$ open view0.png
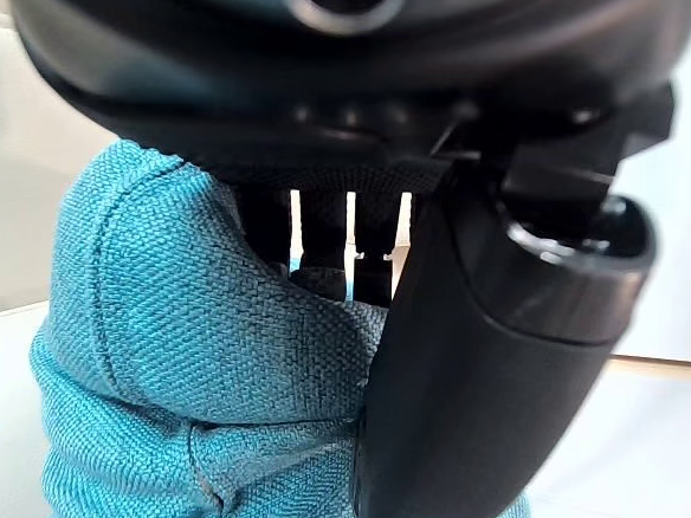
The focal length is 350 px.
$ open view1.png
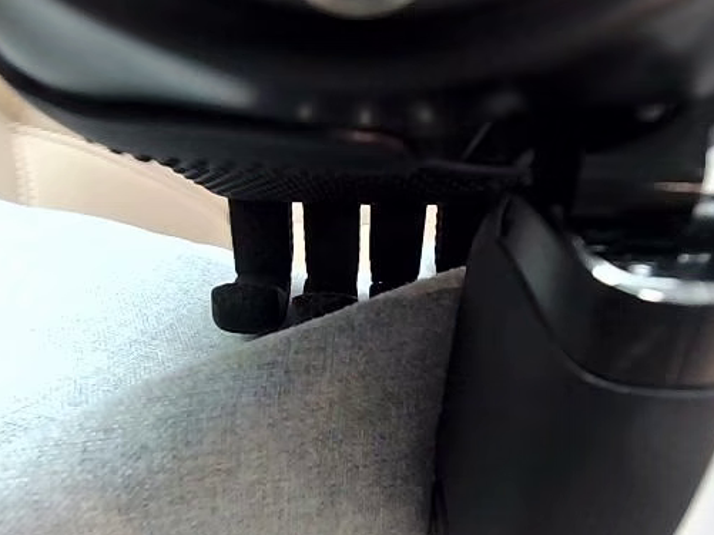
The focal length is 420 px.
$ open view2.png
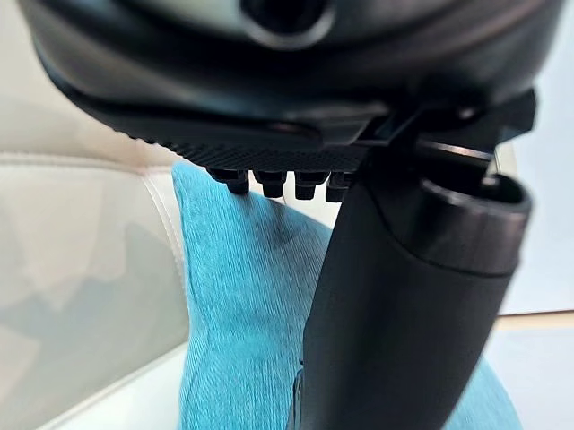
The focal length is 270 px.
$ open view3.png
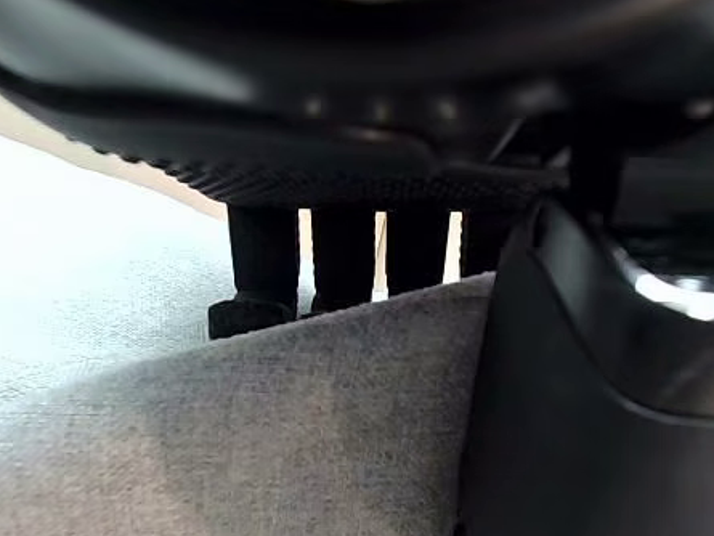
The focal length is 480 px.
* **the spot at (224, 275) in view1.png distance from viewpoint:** 5.3 inches
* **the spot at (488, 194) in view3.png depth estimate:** 2.8 inches
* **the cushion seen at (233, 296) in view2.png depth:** 5.3 inches
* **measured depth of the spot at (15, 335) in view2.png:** 6.6 inches
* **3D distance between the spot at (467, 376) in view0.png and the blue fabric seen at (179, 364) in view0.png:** 2.0 inches
